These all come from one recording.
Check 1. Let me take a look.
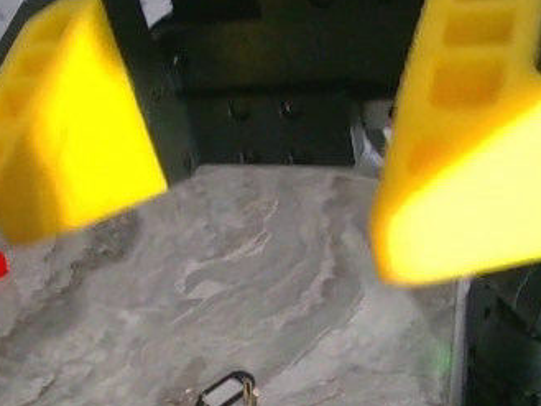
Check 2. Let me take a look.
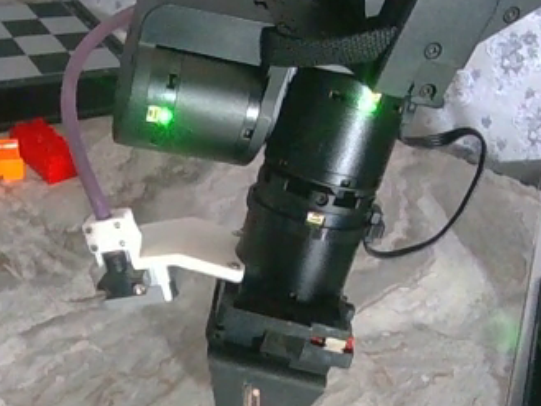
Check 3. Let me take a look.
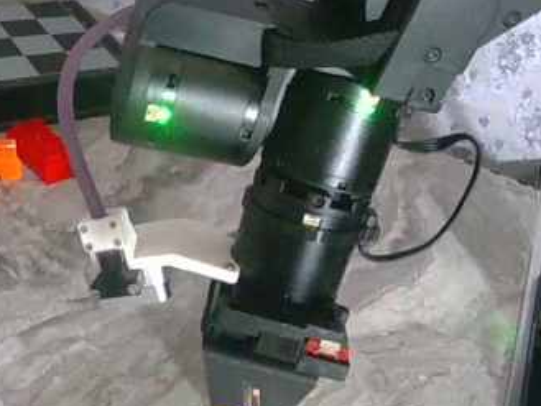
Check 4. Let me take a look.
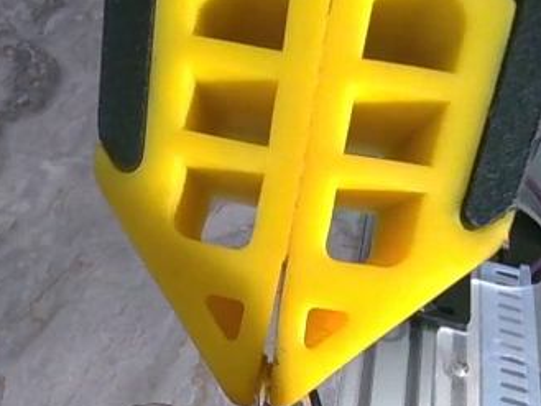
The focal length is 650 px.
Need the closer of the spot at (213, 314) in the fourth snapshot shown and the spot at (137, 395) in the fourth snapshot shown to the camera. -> The closer one is the spot at (213, 314) in the fourth snapshot shown.
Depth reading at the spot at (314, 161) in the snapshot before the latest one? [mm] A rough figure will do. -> Estimated at 273 mm.
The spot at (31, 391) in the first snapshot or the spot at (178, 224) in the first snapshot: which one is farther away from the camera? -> The spot at (178, 224) in the first snapshot is more distant.
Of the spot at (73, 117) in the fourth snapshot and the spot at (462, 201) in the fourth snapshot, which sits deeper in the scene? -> That's the spot at (73, 117) in the fourth snapshot.
